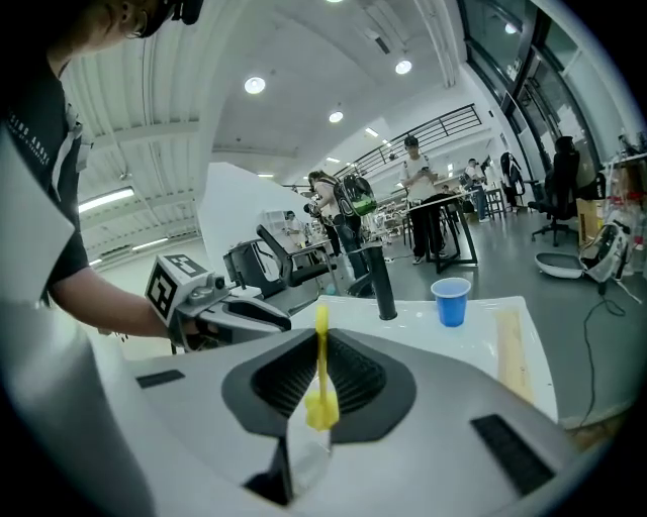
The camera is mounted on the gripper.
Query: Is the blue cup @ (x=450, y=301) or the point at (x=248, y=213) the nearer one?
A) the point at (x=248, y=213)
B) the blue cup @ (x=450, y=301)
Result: B
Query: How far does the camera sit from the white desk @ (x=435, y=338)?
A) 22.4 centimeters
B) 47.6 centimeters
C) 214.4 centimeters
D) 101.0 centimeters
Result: A
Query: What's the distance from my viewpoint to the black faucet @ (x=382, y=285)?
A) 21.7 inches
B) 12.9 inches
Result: B
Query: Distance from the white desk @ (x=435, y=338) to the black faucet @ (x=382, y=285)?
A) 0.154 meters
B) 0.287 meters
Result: A
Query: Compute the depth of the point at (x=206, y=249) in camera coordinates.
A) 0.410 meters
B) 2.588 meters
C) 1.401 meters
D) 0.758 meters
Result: B
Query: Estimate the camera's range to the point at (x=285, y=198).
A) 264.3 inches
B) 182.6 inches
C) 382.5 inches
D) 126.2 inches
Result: B
